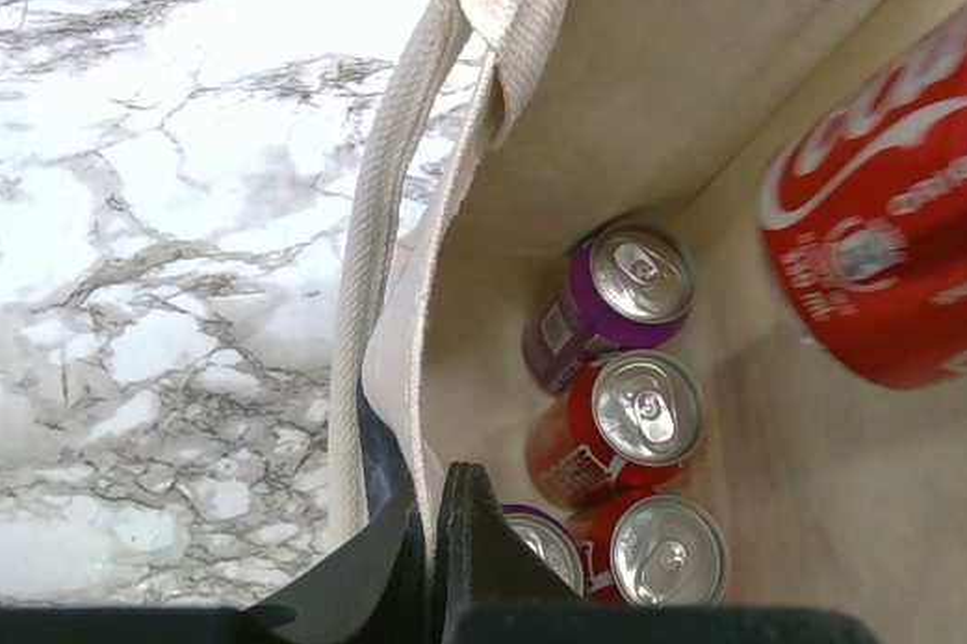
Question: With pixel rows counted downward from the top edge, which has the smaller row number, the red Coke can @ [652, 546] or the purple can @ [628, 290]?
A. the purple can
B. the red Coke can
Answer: A. the purple can

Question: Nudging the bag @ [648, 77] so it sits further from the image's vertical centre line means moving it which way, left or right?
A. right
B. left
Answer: A. right

